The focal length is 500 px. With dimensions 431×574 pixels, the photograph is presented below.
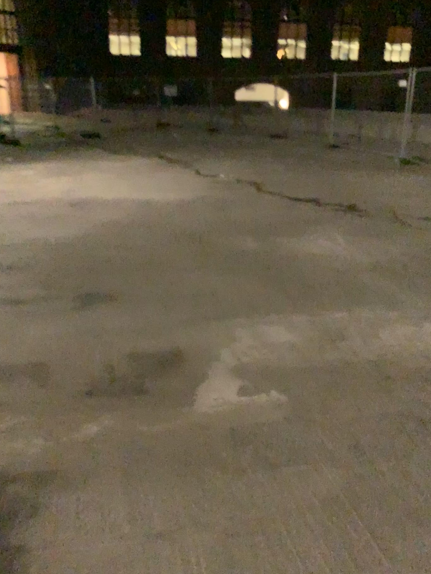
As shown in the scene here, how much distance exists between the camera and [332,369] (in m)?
2.70

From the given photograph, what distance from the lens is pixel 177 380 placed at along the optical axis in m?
2.58

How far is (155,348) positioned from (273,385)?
0.75 m

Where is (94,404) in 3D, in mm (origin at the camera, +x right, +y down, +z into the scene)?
(-564, 548, 2350)

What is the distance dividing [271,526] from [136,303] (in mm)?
2100

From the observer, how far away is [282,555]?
1581 millimetres

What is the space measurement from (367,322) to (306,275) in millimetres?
971

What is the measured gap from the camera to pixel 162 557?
5.14ft

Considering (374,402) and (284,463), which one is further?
(374,402)

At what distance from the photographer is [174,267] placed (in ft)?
14.1

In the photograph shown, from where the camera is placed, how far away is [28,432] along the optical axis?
213 cm

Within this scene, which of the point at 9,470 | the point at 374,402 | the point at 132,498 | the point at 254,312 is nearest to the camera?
the point at 132,498

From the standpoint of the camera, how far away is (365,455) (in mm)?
2025

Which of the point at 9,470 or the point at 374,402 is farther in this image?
the point at 374,402

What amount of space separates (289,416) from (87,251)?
301cm

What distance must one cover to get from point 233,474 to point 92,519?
536mm

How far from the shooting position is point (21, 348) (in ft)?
9.38

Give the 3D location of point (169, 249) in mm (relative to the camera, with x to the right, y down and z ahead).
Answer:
(-438, -363, 4829)

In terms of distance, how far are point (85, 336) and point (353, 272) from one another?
2342 mm

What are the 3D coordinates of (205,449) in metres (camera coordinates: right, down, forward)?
(-0.04, 0.66, 2.06)

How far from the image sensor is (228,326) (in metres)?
3.20

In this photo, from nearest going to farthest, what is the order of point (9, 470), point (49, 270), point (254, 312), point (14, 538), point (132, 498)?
point (14, 538) → point (132, 498) → point (9, 470) → point (254, 312) → point (49, 270)

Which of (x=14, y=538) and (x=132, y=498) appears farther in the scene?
(x=132, y=498)
